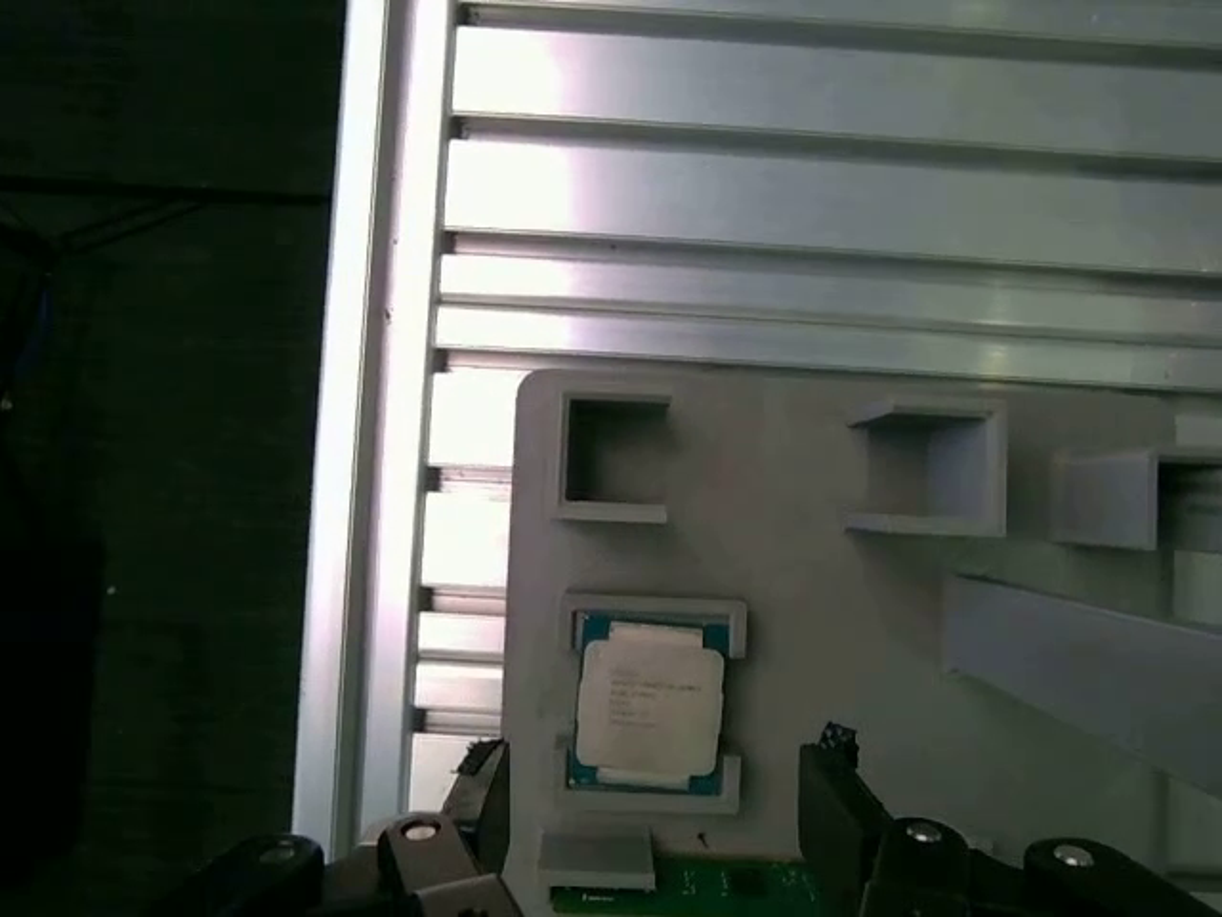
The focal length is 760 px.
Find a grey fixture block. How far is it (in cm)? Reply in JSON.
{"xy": [1135, 497], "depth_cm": 21.0}
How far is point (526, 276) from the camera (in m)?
0.255
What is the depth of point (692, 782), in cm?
23.1
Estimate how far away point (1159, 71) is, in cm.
25.6
